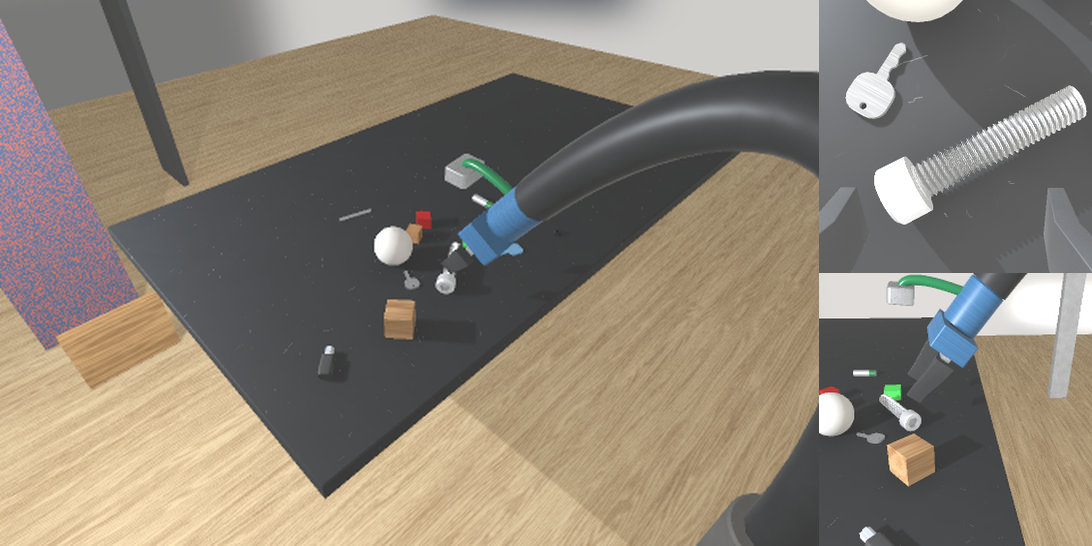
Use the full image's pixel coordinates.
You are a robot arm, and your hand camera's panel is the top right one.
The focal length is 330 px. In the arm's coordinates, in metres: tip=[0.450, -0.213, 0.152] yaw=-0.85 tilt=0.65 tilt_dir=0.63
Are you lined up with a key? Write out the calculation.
Key: at (875, 87)
Where the gripper would land if lowered vertically: (962, 203)
Gap right in the picture ≈ -0.050 m
Gap up in the picture ≈ 0.065 m
Picture right, in the arm's axes = (cos(yaw), sin(yaw)) = (cos(-0.85), sin(-0.85)) = (0.660, -0.751)
Picture up, in the arm's axes = (-sin(yaw), cos(yaw)) = (0.751, 0.660)
Move = gap right · picture right + gap up · picture up = -0.050 · (0.660, -0.751) + 0.065 · (0.751, 0.660) = (0.016, 0.080) m
Goal = tip + move = (0.450, -0.213) + (0.016, 0.080) = (0.466, -0.133) m
Distance to move = √(0.016² + 0.080²) = 0.082 m
Lined up (within 0.02 m)? 0.082 ≥ 0.02, so no
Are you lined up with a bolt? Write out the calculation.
Bolt: at (1014, 132)
Where the gripper would land if lowered vertically: (962, 203)
Gap right in the picture ≈ 0.027 m
Gap up in the picture ≈ 0.037 m
Picture right, in the arm's axes = (cos(yaw), sin(yaw)) = (cos(-0.85), sin(-0.85)) = (0.660, -0.751)
Picture up, in the arm's axes = (-sin(yaw), cos(yaw)) = (0.751, 0.660)
Move = gap right · picture right + gap up · picture up = 0.027 · (0.660, -0.751) + 0.037 · (0.751, 0.660) = (0.046, 0.004) m
Goal = tip + move = (0.450, -0.213) + (0.046, 0.004) = (0.496, -0.209) m
Distance to move = √(0.046² + 0.004²) = 0.046 m
Lined up (within 0.02 m)? 0.046 ≥ 0.02, so no
